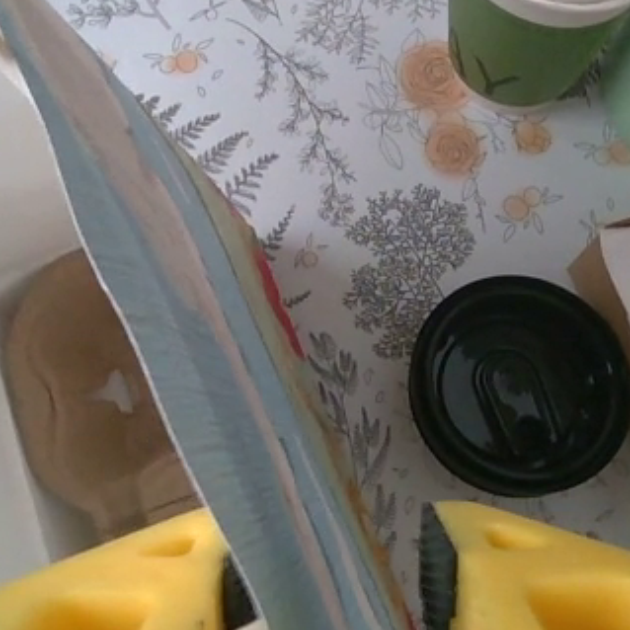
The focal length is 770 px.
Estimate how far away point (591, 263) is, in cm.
32.1
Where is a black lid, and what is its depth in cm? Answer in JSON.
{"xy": [520, 384], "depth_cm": 32.3}
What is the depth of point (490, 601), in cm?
6.7
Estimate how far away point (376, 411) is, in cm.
34.5
